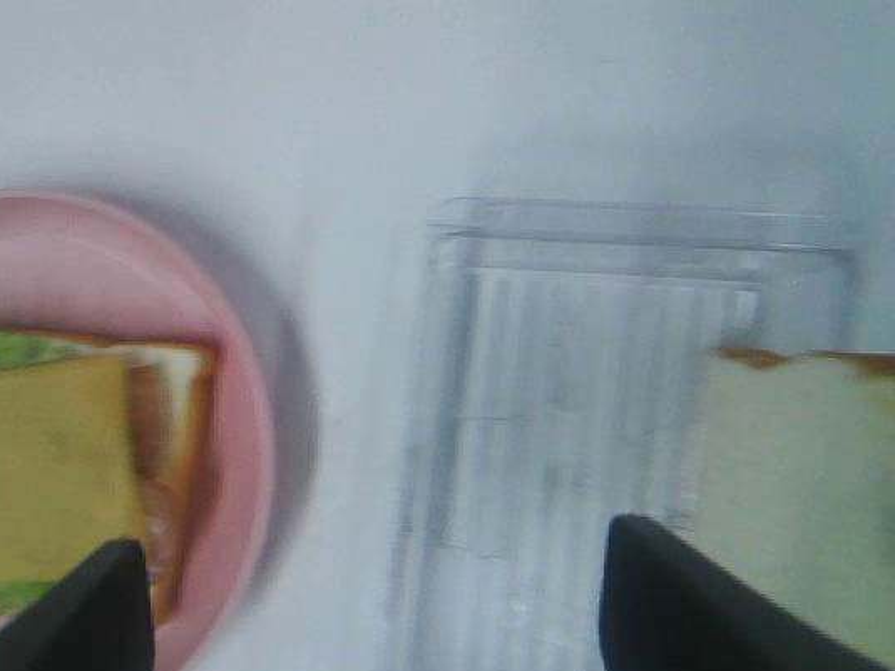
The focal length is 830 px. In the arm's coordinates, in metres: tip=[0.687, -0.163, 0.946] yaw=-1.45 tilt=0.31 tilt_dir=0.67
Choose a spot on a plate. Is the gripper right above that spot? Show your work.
Plate: pixel (9, 258)
Going straight down, the gripper lands at: (436, 398)
Offset right in the image ≈ -0.173 m
Offset up in the image ≈ 0.053 m
Image right, in the arm's axes = (cos(yaw), sin(yaw)) = (cos(-1.45), sin(-1.45)) = (0.121, -0.993)
Image up, in the arm's axes = (-sin(yaw), cos(yaw)) = (0.993, 0.121)
Move = offset right × image right + offset up × image up = -0.173 × (0.121, -0.993) + 0.053 × (0.993, 0.121) = (0.032, 0.178) m
New position = tip + move = (0.687, -0.163) + (0.032, 0.178) = (0.719, 0.015) m
Length of the move = √(0.032² + 0.178²) = 0.181 m
Lined up (within 0.02 m)? 0.181 ≥ 0.02, so no
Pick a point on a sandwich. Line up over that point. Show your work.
Sandwich: pixel (0, 452)
Going straight down, the gripper lands at: (436, 398)
Offset right in the image ≈ -0.160 m
Offset up in the image ≈ -0.020 m
Image right, in the arm's axes = (cos(yaw), sin(yaw)) = (cos(-1.45), sin(-1.45)) = (0.121, -0.993)
Image up, in the arm's axes = (-sin(yaw), cos(yaw)) = (0.993, 0.121)
Move = offset right × image right + offset up × image up = -0.160 × (0.121, -0.993) + (-0.020) × (0.993, 0.121) = (-0.039, 0.156) m
New position = tip + move = (0.687, -0.163) + (-0.039, 0.156) = (0.648, -0.007) m
Length of the move = √((-0.039)² + 0.156²) = 0.161 m
Lined up to begin with (within 0.02 m)? 0.161 ≥ 0.02, so no
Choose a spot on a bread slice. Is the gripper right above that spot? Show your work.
Bread slice: pixel (797, 502)
Going straight down, the gripper lands at: (436, 398)
Offset right in the image ≈ 0.104 m
Offset up in the image ≈ -0.017 m
Image right, in the arm's axes = (cos(yaw), sin(yaw)) = (cos(-1.45), sin(-1.45)) = (0.121, -0.993)
Image up, in the arm's axes = (-sin(yaw), cos(yaw)) = (0.993, 0.121)
Move = offset right × image right + offset up × image up = 0.104 × (0.121, -0.993) + (-0.017) × (0.993, 0.121) = (-0.004, -0.105) m
New position = tip + move = (0.687, -0.163) + (-0.004, -0.105) = (0.683, -0.268) m
Length of the move = √((-0.004)² + (-0.105)²) = 0.105 m
Lined up (within 0.02 m)? 0.105 ≥ 0.02, so no
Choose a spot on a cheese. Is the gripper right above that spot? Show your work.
Cheese: pixel (27, 481)
Going straight down, the gripper lands at: (436, 398)
Offset right in the image ≈ -0.150 m
Offset up in the image ≈ -0.030 m
Image right, in the arm's axes = (cos(yaw), sin(yaw)) = (cos(-1.45), sin(-1.45)) = (0.121, -0.993)
Image up, in the arm's axes = (-sin(yaw), cos(yaw)) = (0.993, 0.121)
Move = offset right × image right + offset up × image up = -0.150 × (0.121, -0.993) + (-0.030) × (0.993, 0.121) = (-0.048, 0.145) m
New position = tip + move = (0.687, -0.163) + (-0.048, 0.145) = (0.639, -0.018) m
Length of the move = √((-0.048)² + 0.145²) = 0.153 m
Lined up (within 0.02 m)? 0.153 ≥ 0.02, so no
